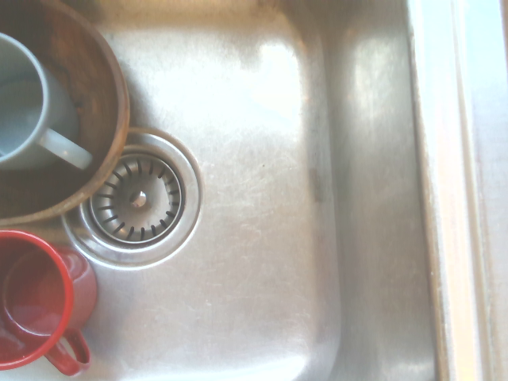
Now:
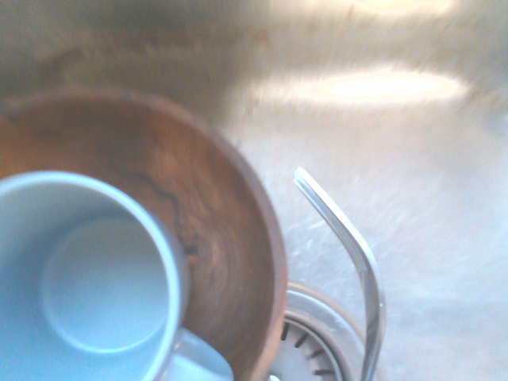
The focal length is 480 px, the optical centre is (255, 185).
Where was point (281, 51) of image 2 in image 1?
out of view
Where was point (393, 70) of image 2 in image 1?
out of view
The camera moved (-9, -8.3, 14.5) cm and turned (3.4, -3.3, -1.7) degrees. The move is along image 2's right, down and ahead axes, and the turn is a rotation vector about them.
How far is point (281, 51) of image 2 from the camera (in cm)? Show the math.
Same point in image 1: out of view, so can't triangulate
Estimated depth ≈ 30.9 cm
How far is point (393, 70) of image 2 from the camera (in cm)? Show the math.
Same point in image 1: out of view, so can't triangulate
Estimated depth ≈ 29.8 cm
